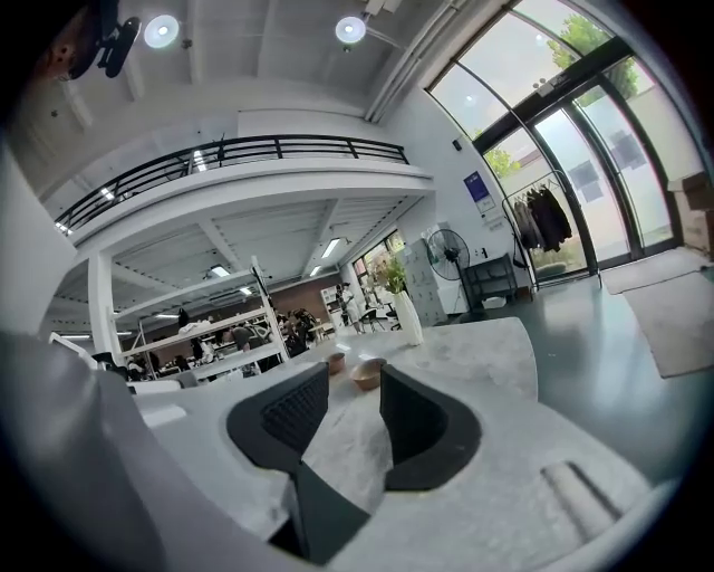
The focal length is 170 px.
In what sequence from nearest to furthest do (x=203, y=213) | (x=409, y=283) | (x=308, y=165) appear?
(x=203, y=213) → (x=308, y=165) → (x=409, y=283)

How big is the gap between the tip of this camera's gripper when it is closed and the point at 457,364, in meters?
0.436

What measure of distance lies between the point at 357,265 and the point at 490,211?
12.607 feet

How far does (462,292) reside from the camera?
8.626 feet

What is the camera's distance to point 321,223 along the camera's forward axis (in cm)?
343.4

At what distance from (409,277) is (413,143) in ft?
10.031

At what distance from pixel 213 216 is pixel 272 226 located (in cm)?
134.3

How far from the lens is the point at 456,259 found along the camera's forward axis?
2.317 metres

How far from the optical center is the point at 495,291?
94.50 inches

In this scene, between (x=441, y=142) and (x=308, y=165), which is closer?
(x=308, y=165)

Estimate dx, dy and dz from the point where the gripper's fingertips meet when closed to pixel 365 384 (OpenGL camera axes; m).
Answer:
(0.045, -0.237, -0.331)

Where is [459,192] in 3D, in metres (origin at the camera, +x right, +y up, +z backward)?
(1.976, 1.665, -2.606)

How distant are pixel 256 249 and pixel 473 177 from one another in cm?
456.0

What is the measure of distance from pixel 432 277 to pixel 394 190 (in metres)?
1.819

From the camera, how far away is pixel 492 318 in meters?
1.973

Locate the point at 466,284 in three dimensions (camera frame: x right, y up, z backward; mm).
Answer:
(2046, -25, -2680)

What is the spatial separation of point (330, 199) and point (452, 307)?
2.945 m

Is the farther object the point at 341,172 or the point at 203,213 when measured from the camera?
the point at 341,172

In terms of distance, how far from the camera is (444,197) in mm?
2895

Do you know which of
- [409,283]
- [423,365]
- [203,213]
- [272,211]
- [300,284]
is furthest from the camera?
[300,284]

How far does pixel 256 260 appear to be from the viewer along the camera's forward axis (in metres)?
1.685

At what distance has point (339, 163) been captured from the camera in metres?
2.082

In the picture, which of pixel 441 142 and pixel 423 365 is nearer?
pixel 423 365

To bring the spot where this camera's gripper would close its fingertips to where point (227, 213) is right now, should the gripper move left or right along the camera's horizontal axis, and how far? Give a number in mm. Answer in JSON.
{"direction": "left", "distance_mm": 1504}

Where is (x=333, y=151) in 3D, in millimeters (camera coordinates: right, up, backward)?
(-324, 2250, -2465)

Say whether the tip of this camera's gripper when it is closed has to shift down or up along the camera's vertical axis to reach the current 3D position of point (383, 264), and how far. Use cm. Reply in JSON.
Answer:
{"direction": "up", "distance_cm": 11.8}

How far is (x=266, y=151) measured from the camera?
203.4 centimetres
